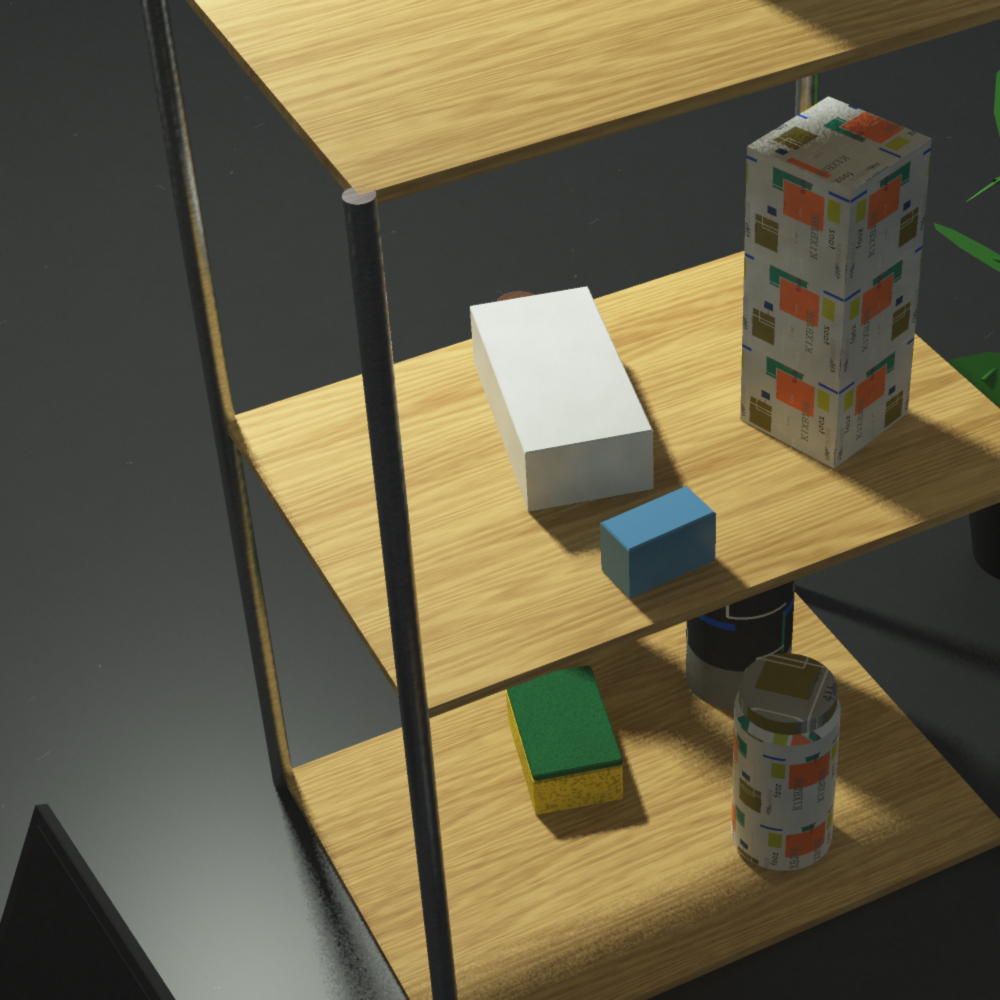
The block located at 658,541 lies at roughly 1.19 m from the camera.
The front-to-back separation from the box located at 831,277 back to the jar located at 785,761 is 0.18 m.
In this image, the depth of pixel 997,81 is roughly 1.49 m.
